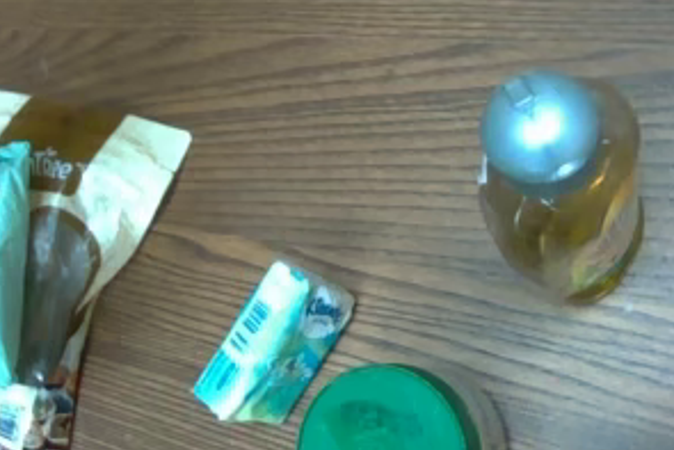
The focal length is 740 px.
Input: Would the lid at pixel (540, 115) be cut away before the middle if you cropped the photo bit by bit from its right side?
Output: yes
Input: If this camera image were flipped horizontally once, which side of the lid would the green-lidded jar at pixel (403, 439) be on: left or right?
Output: right
Input: If the teal packet at pixel (291, 320) rolls and bumps the green-lidded jar, does the green-lidded jar get pushed right or left as the camera sees it?
Output: right
Input: Going from the bottom of the image toward the top, which do you get to later: the green-lidded jar or the lid?
Output: the lid
Input: If both were the same real size, which would look bigger in the photo: the lid or the teal packet at pixel (291, 320)?
Output: the lid
Input: Which is safer from a crop that removes the bottom part of the photo, the green-lidded jar or the lid?
Output: the lid
